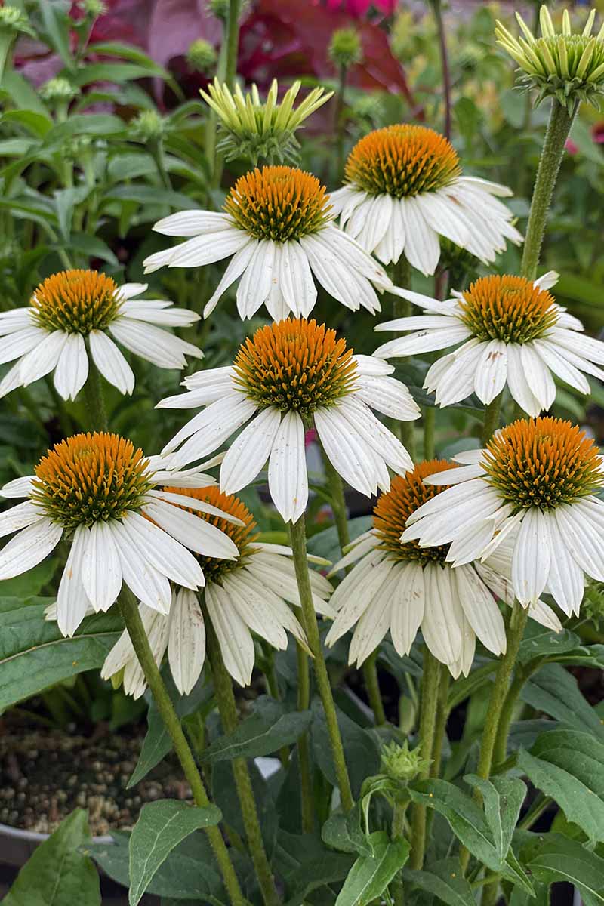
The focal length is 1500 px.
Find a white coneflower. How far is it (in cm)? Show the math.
Location: (276, 246)
Edges: (158, 221), (389, 277)
Apparent size = sqrt((389 - 158)^2 + (277 - 221)^2) = 238 px
Physical size: about 7.4 cm
Distance from the camera = focal length * physical size / apparent size = 1500 * 7.4 / 238 = 46.6 cm
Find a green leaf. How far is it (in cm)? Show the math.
Location: (468, 826)
Edges: (423, 780), (531, 892)
Apparent size = sqrt((531 - 423)^2 + (892 - 780)^2) = 156 px
Physical size: about 4.5 cm
Distance from the camera = focal length * physical size / apparent size = 1500 * 4.5 / 156 = 43.3 cm
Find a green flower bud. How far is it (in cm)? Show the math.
Location: (260, 121)
Edges: (218, 121), (328, 100)
Apparent size = sqrt((328 - 218)^2 + (121 - 100)^2) = 112 px
Physical size: about 3.6 cm
Distance from the camera = focal length * physical size / apparent size = 1500 * 3.6 / 112 = 48.2 cm
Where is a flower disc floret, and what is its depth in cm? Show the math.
Location: (295, 367)
Edges: (235, 364), (355, 368)
Apparent size = sqrt((355 - 235)^2 + (368 - 364)^2) = 120 px
Physical size: about 3.5 cm
Distance from the camera = focal length * physical size / apparent size = 1500 * 3.5 / 120 = 43.8 cm
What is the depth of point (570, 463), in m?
0.422
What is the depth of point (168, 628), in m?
0.454
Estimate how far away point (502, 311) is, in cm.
45.5
